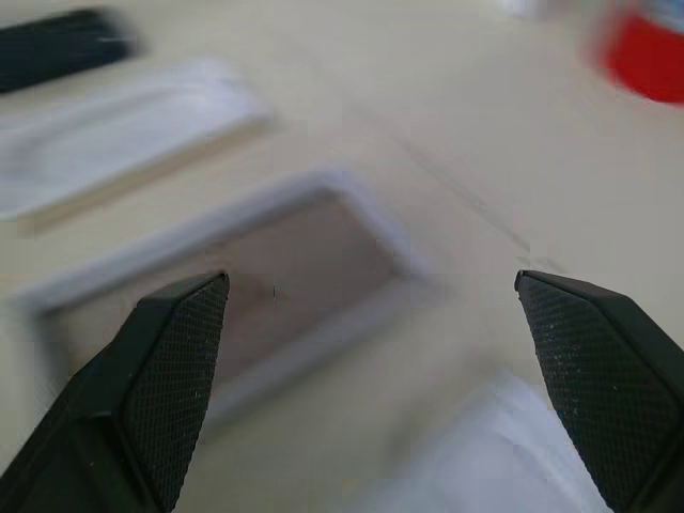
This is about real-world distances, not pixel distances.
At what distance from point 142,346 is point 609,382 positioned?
7.5cm

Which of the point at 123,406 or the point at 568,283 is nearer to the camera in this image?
the point at 123,406

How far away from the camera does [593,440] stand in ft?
0.240

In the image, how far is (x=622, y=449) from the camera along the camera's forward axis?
0.216ft

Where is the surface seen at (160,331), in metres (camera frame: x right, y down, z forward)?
(-0.028, 0.012, 0.067)

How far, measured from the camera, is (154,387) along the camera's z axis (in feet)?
0.207

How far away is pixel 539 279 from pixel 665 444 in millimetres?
42

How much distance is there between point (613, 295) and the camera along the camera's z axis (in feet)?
0.250

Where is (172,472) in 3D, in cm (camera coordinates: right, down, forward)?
(-2.6, 3.5, 6.7)

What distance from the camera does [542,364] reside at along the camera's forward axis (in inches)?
3.63

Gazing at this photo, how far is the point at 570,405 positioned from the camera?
0.080 m

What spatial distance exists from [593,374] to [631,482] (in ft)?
0.055

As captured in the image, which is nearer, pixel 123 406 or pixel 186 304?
pixel 123 406

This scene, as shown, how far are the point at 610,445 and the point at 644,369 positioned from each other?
0.052ft

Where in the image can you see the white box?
[230,282]

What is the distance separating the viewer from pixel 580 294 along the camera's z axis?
78 millimetres

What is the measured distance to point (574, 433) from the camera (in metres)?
0.079
